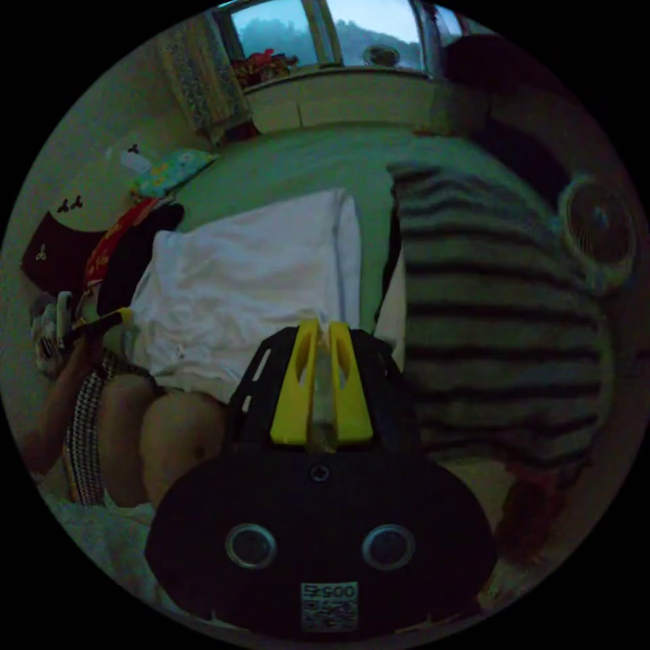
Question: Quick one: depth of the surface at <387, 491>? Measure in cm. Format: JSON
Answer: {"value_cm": 4.0}

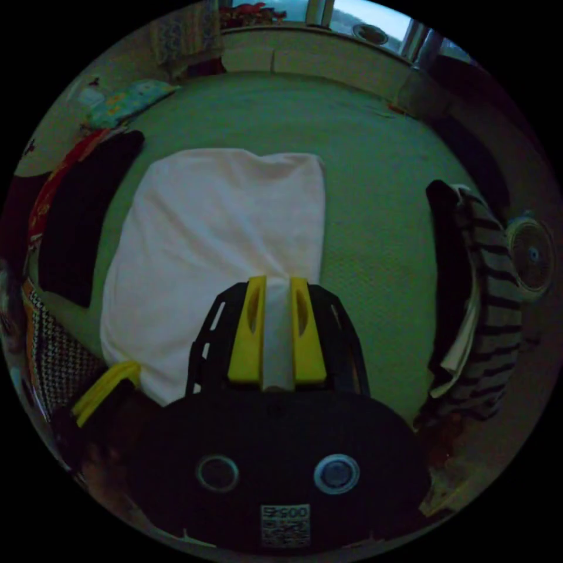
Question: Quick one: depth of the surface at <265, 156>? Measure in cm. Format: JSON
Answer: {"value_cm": 26.0}

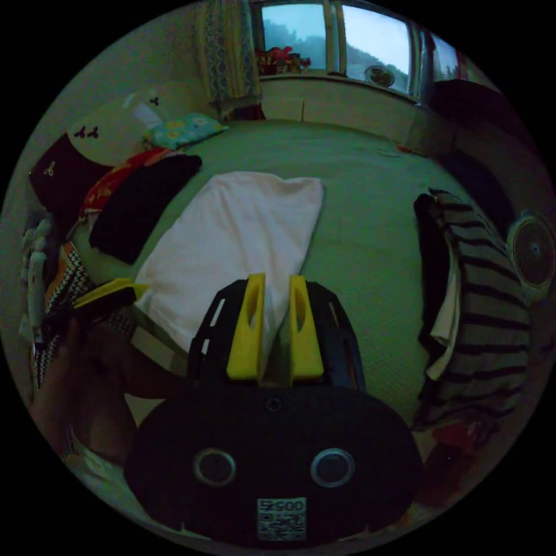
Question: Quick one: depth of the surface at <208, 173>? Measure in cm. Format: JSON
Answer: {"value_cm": 54.4}

